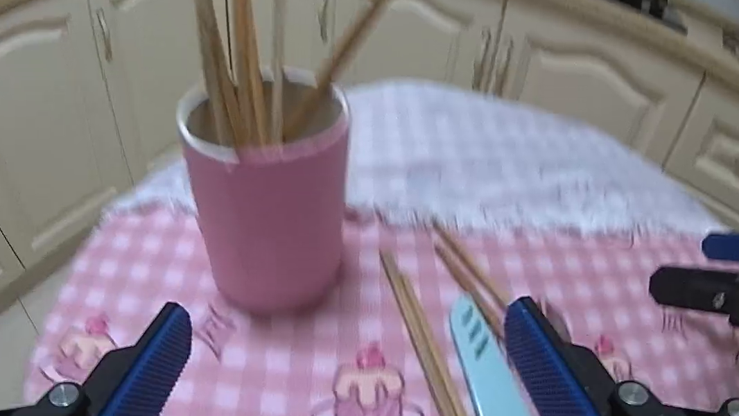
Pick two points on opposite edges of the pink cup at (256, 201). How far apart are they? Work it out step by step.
Real size: about 7.1 cm
Edges: (195, 201), (344, 201)
Apparent size = 344 - 195 = 149 px
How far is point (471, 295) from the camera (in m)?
0.24
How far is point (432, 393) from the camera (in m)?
0.20
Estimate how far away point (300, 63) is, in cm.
112.2
